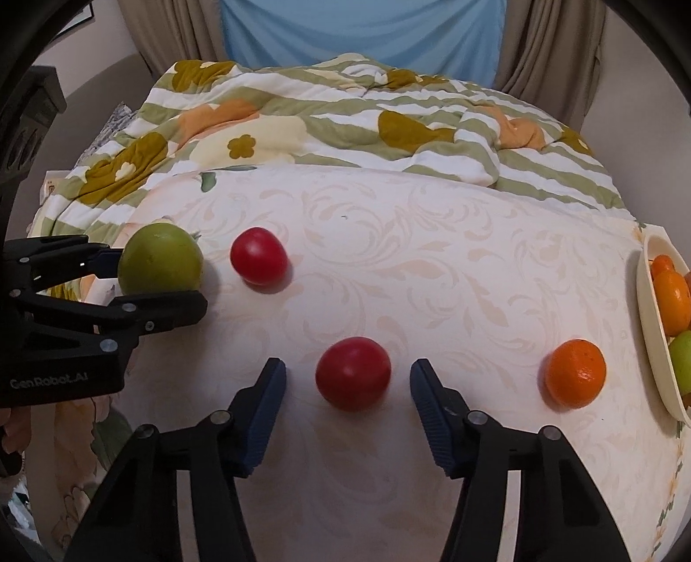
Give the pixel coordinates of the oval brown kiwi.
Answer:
I don't see the oval brown kiwi anywhere in the frame.
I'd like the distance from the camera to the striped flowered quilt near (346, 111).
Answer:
55.3 cm
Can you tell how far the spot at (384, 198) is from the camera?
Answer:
18.2 cm
